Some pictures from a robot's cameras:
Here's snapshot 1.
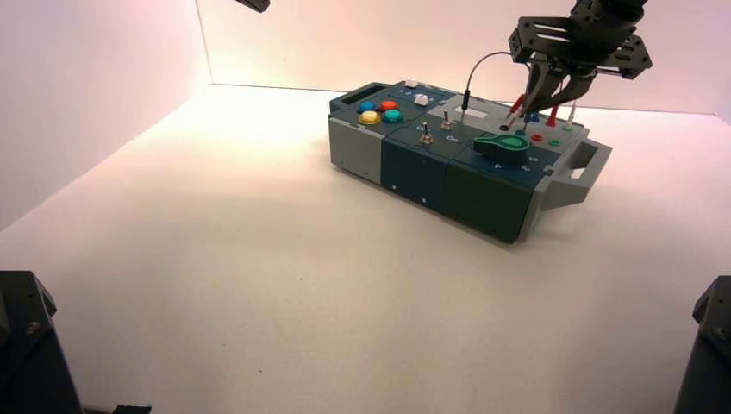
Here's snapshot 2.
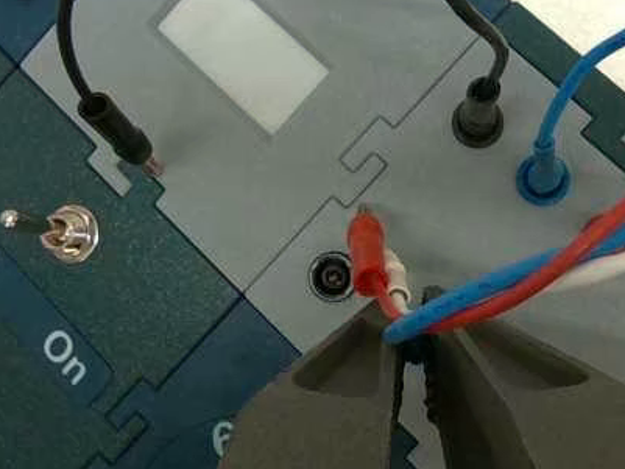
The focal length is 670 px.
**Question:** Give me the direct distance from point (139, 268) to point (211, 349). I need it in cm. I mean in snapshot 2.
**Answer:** 3.1 cm

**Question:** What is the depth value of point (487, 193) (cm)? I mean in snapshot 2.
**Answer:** 17.1 cm

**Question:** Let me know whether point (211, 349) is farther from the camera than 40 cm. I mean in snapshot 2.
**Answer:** no

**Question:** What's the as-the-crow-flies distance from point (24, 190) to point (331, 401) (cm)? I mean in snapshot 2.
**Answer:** 15.1 cm

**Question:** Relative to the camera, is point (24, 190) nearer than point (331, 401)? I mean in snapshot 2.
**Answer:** no

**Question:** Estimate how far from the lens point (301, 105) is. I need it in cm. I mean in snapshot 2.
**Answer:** 18.4 cm

